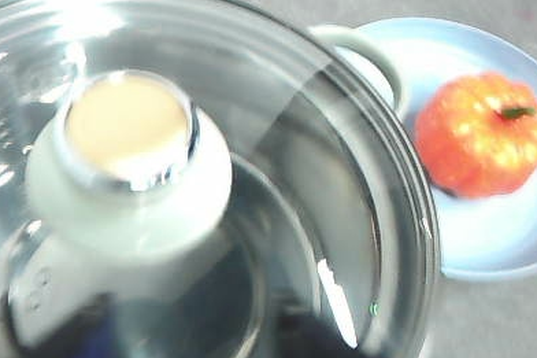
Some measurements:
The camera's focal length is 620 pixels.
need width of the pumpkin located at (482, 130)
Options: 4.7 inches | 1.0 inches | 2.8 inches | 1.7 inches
2.8 inches
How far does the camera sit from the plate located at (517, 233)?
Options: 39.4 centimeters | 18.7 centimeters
39.4 centimeters
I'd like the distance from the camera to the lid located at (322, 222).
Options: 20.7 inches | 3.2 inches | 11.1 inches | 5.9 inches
11.1 inches
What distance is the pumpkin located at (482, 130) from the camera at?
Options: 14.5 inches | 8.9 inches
14.5 inches
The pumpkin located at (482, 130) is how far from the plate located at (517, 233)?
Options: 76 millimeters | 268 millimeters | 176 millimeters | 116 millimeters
76 millimeters
